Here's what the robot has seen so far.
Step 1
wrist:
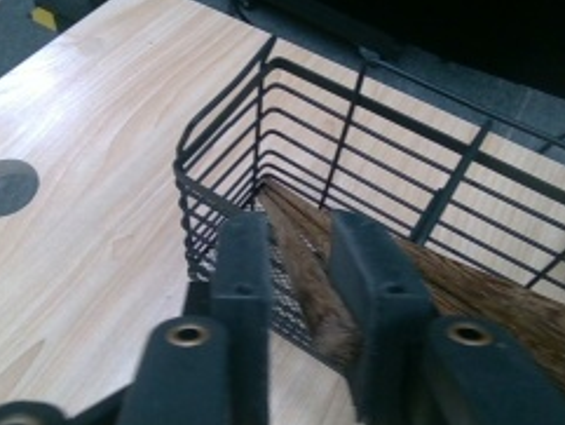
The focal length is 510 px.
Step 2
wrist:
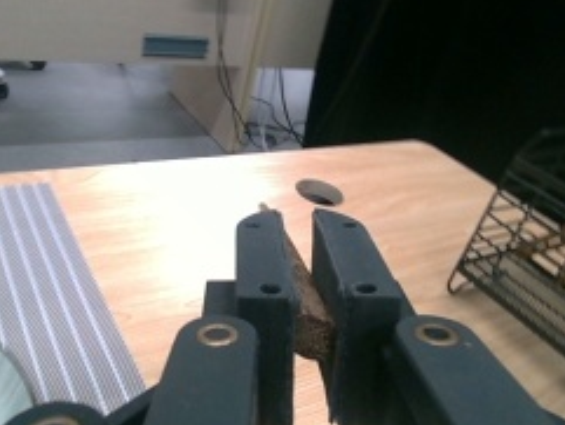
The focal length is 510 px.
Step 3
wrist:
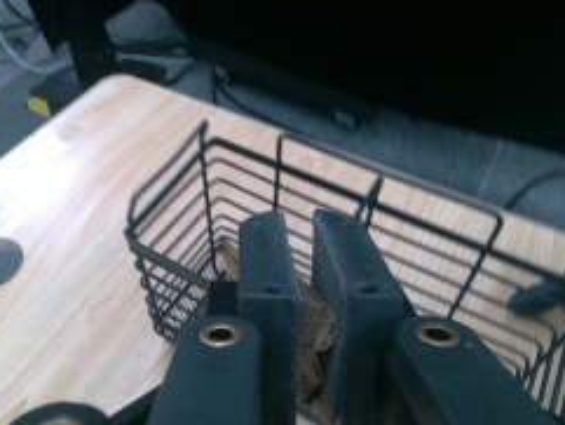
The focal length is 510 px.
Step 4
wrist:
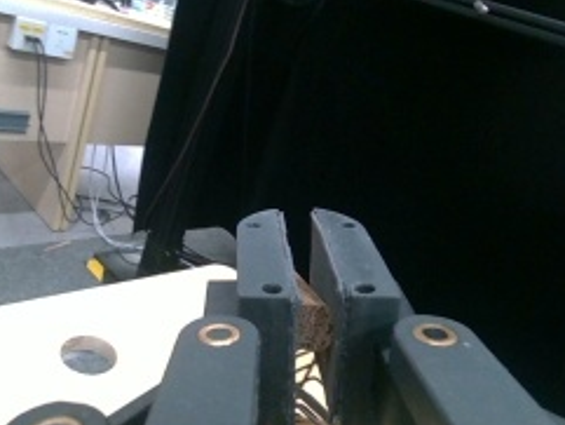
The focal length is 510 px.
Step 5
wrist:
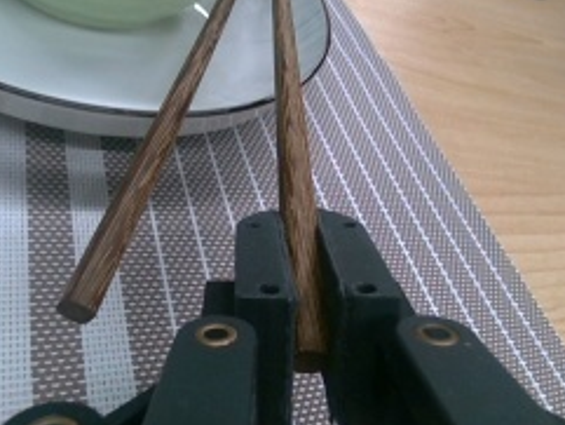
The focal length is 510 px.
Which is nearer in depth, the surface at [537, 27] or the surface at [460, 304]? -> surface at [460, 304]
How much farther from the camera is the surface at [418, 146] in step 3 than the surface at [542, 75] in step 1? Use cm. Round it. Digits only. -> 34
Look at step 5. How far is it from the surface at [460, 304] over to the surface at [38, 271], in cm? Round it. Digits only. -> 14
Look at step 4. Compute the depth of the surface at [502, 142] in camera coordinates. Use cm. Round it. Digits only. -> 112
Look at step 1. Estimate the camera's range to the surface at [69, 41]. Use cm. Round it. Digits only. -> 42
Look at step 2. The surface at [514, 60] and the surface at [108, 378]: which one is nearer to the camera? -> surface at [108, 378]
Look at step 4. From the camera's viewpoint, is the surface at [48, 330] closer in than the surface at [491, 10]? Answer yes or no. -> yes
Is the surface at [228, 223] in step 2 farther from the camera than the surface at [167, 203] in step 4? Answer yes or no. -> no
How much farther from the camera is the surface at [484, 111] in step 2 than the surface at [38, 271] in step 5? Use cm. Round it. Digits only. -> 132
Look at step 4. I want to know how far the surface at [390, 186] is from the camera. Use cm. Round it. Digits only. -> 130
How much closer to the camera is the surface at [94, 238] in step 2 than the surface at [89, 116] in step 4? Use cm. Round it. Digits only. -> 116
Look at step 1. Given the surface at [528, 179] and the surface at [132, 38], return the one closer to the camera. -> surface at [528, 179]
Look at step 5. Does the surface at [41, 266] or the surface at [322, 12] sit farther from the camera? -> surface at [322, 12]
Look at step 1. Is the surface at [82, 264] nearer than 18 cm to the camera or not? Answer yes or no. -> no
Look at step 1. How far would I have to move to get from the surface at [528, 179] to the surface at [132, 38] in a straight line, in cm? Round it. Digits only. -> 35
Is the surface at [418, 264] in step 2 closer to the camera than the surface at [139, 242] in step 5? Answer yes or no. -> no
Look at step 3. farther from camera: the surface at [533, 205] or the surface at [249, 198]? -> surface at [533, 205]
